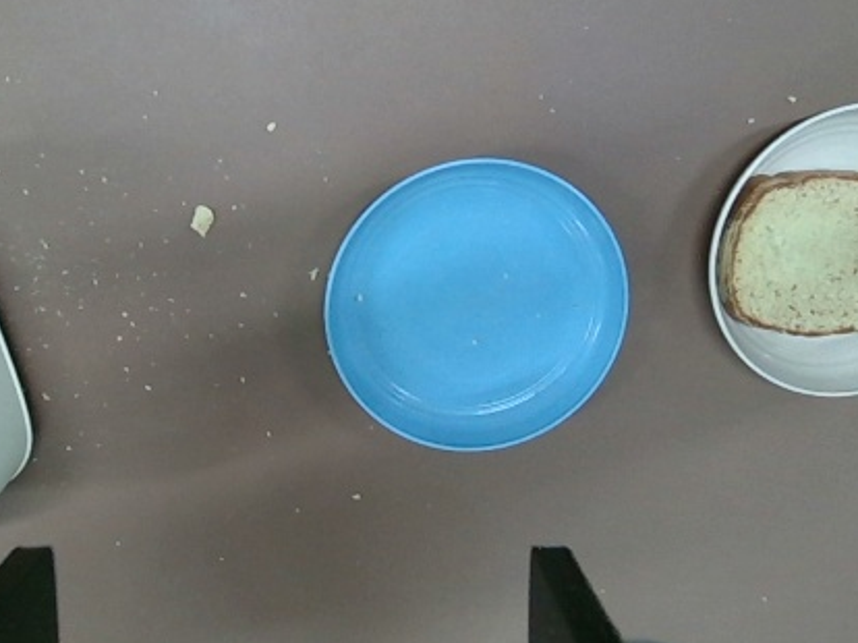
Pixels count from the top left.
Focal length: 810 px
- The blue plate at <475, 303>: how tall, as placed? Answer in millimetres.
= 16
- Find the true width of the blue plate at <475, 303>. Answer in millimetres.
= 198
